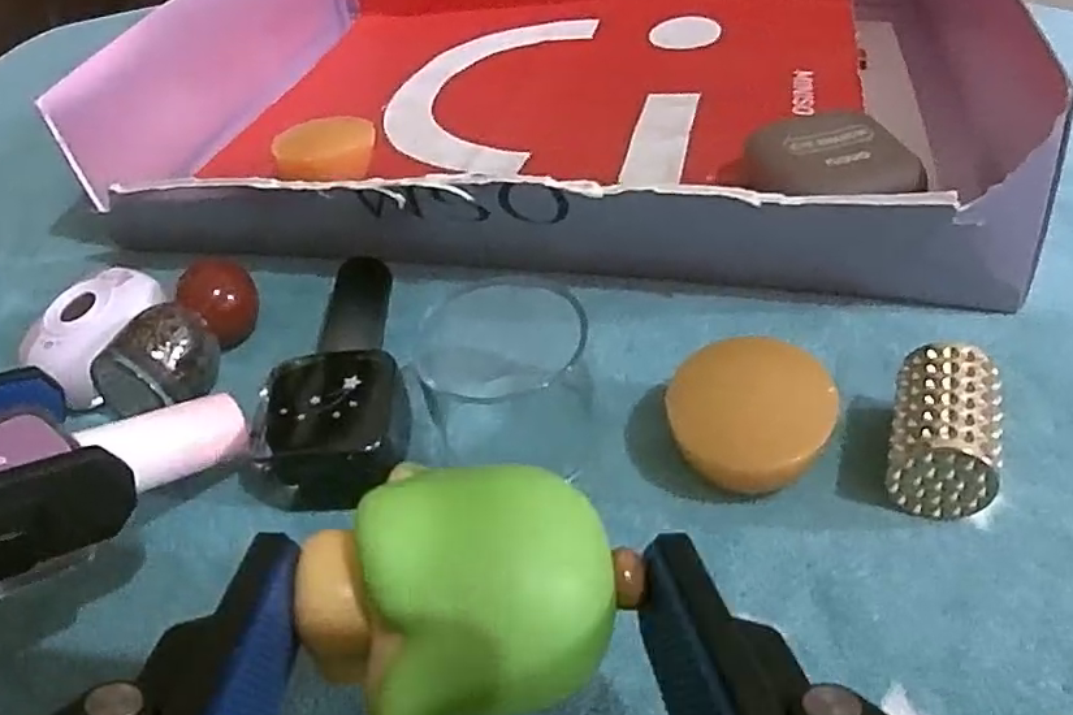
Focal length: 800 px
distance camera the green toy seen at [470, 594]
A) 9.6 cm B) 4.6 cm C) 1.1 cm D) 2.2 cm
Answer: A) 9.6 cm
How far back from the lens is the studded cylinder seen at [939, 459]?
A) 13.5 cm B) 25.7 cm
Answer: A) 13.5 cm
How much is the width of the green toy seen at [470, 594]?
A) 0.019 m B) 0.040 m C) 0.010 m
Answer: B) 0.040 m
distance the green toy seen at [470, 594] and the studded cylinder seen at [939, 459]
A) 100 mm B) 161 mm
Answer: A) 100 mm
